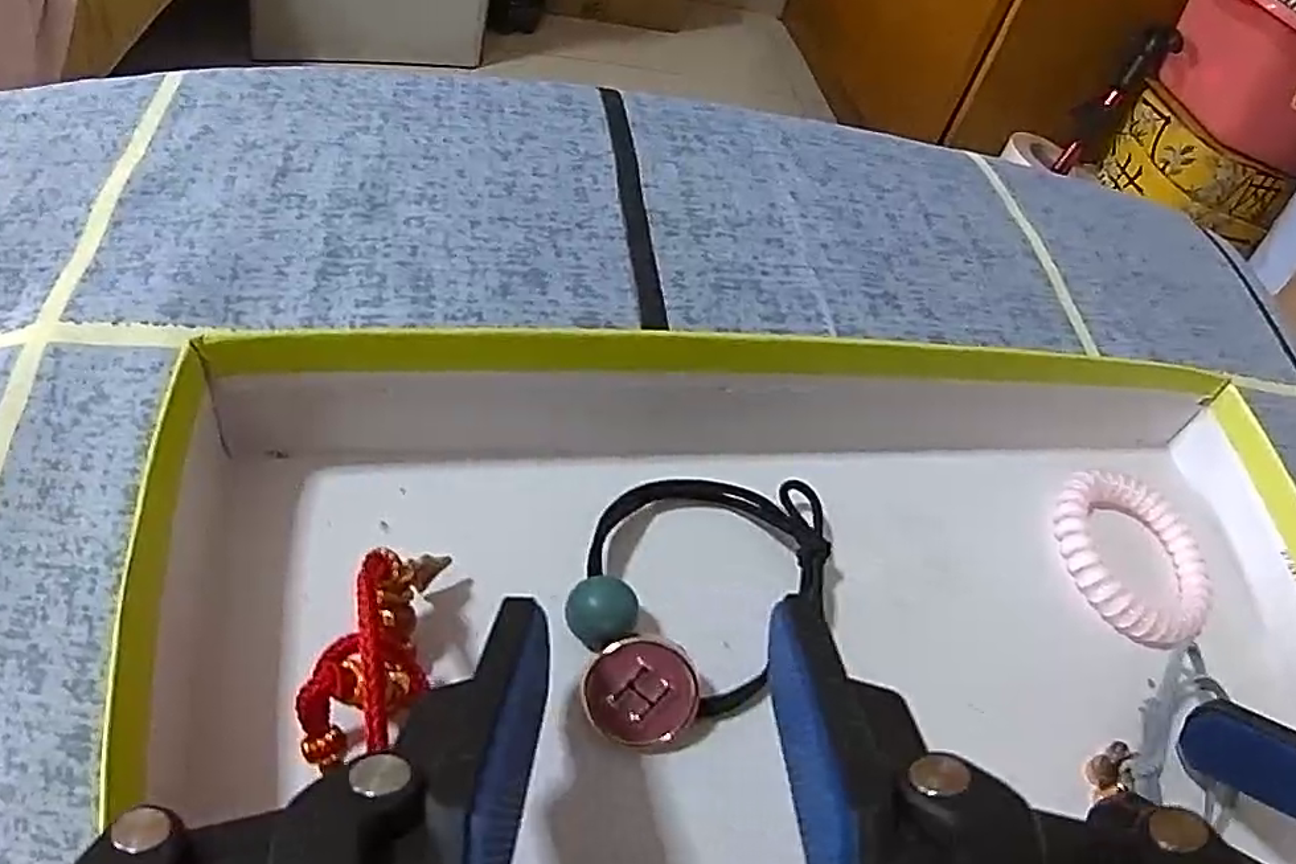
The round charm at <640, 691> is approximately 2.0cm in width.
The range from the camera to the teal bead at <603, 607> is 14.1cm.
